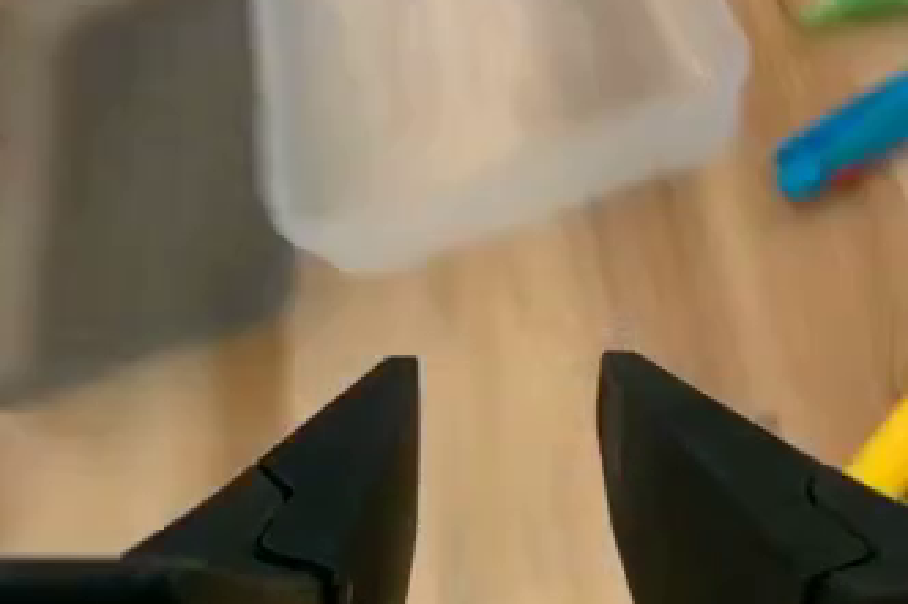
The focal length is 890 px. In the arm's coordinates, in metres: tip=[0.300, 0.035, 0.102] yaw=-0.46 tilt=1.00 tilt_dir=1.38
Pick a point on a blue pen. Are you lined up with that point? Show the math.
Blue pen: pixel (892, 113)
Going straight down, the gripper lands at: (679, 597)
Gap right in the image ≈ 0.072 m
Gap up in the image ≈ 0.104 m
Image right, in the arm's axes = (cos(yaw), sin(yaw)) = (cos(-0.46), sin(-0.46)) = (0.896, -0.444)
Image up, in the arm's axes = (-sin(yaw), cos(yaw)) = (0.444, 0.896)
Move = gap right × image right + gap up × image up = 0.072 × (0.896, -0.444) + 0.104 × (0.444, 0.896) = (0.111, 0.061) m
Goal = tip + move = (0.300, 0.035) + (0.111, 0.061) = (0.411, 0.096) m
Length of the move = √(0.111² + 0.061²) = 0.127 m
Lined up (within 0.02 m)? 0.127 ≥ 0.02, so no
